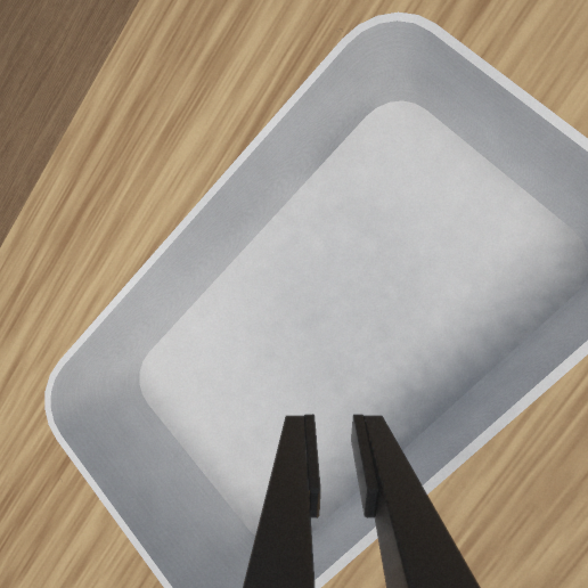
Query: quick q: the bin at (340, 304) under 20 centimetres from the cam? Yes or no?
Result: No
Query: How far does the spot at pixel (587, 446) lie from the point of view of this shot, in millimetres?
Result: 230 millimetres
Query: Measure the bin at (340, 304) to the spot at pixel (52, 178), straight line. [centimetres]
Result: 22.4 centimetres
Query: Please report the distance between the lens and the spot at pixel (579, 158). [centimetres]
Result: 17.3 centimetres
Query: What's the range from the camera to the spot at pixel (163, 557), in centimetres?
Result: 21.0 centimetres
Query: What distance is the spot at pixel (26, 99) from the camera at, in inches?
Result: 53.0 inches
